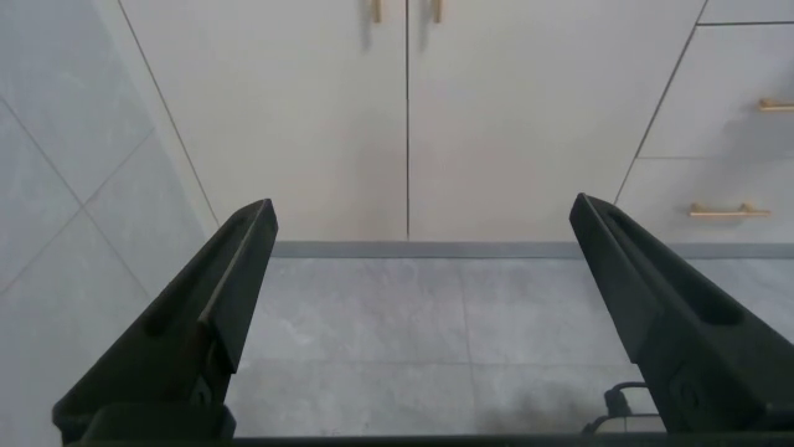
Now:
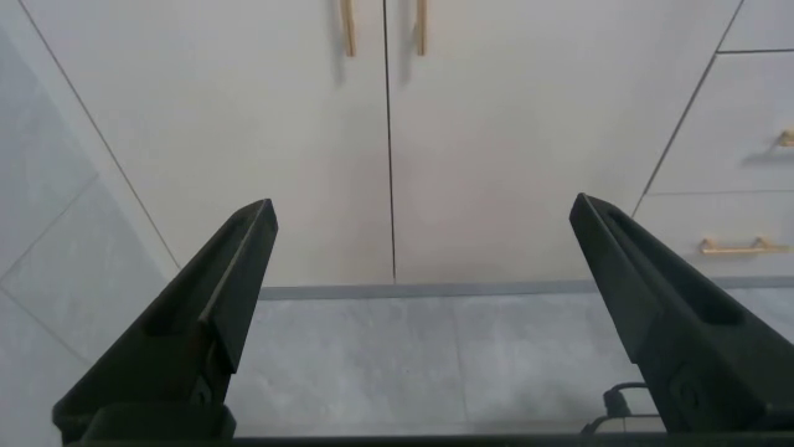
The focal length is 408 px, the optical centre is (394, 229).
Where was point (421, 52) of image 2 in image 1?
[438, 20]
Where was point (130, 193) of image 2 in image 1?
[180, 146]
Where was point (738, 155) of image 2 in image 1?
[720, 121]
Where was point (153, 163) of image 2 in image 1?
[202, 118]
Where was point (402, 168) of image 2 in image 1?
[418, 127]
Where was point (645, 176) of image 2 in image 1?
[636, 140]
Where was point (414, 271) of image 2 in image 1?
[426, 228]
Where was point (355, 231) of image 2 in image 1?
[374, 187]
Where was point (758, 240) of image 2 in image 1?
[743, 205]
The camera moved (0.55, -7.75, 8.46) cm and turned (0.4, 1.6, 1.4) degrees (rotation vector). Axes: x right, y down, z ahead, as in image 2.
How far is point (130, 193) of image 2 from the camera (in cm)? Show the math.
Same point in image 1: (180, 146)
Lens distortion: small
With the camera's turn undone = (180, 146) rotated by (-0.4, -1.6, -1.4) degrees = (164, 153)
Parallax in y = 153 - 193 = -40 px
Pixels from centre = 153 - 229 = -76 px
Depth = (focal length * move down - pixels from centre * move ahead) / parallax = (408 * (-7.75) - (-76) * 8.46) / (-40) = (-3162 - (-642.96)) / (-40) = -2519.04 / (-40) = 63.0 cm
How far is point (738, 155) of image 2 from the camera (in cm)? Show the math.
Same point in image 1: (720, 121)
Lens distortion: small
With the camera's turn undone = (720, 121) rotated by (-0.4, -1.6, -1.4) degrees = (699, 119)
Parallax in x = 699 - 738 = -39 px
Pixels from centre = 699 - 394 = 305 px
Depth = (focal length * move right - pixels from centre * move ahead) / parallax = (408 * 0.55 - 305 * 8.46) / (-39) = (224.4 - 2580.3) / (-39) = -2355.9 / (-39) = 60.4 cm
